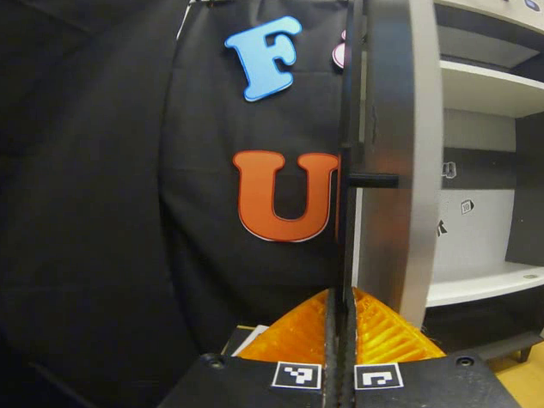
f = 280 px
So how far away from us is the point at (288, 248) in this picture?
around 78.8 cm
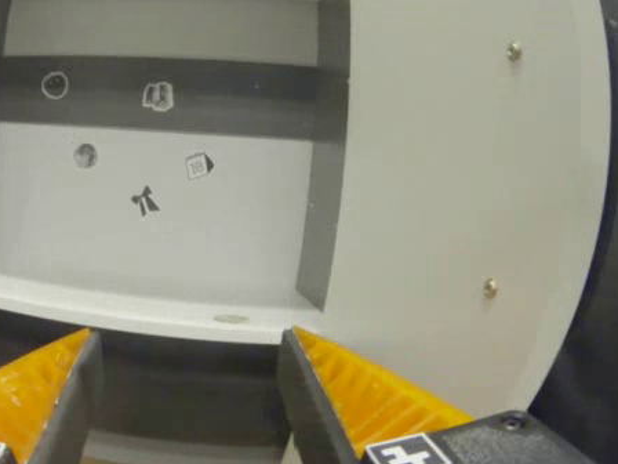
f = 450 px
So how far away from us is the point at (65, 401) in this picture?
around 10.1 cm
